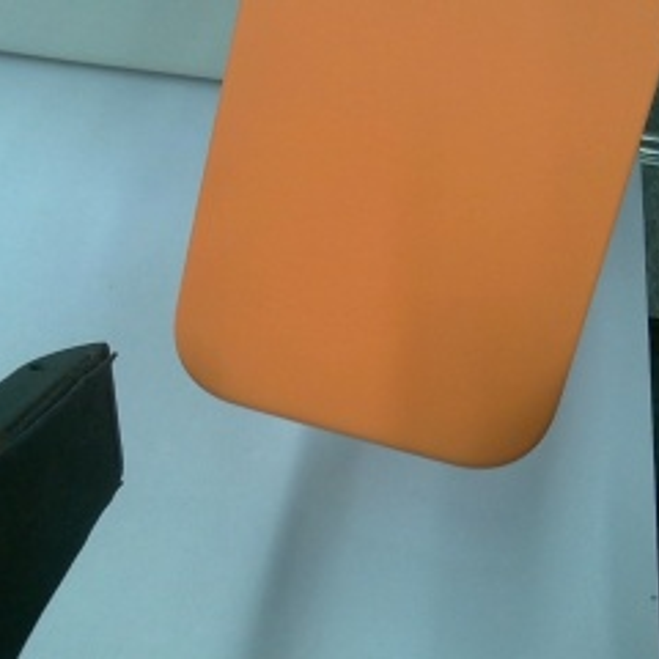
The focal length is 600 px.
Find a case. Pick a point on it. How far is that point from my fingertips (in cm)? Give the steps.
Where the fingertips would meet: at (386, 369), depth ≈ 11.4 cm
Case: at (424, 218), depth ≈ 10.6 cm
Ahead = object depth - fingertip depth = 10.6 - 11.4 = -0.8 cm
Right of the fingertips ≈ 0.6 cm
Down from the fingertips ≈ -2.7 cm
Straight-line distance = √(ahead² + right² + down²) = √((-0.8)² + 0.6² + (-2.7)²) = 2.9 cm
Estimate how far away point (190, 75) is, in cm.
28.1
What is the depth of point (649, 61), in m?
0.099
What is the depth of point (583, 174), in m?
0.103
